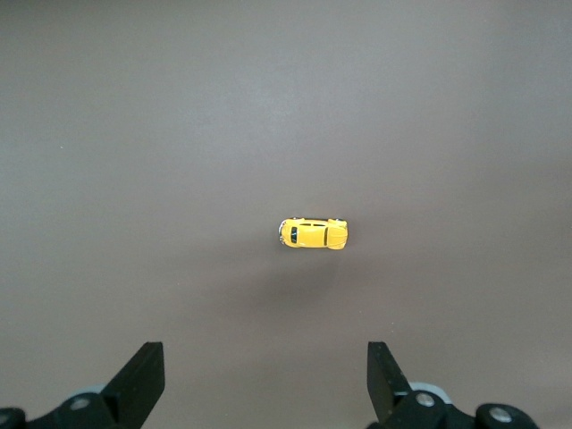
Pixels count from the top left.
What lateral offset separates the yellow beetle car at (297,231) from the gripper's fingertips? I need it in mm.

Right: 23 millimeters

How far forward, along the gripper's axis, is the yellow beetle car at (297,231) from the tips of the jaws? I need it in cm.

38.1 centimeters

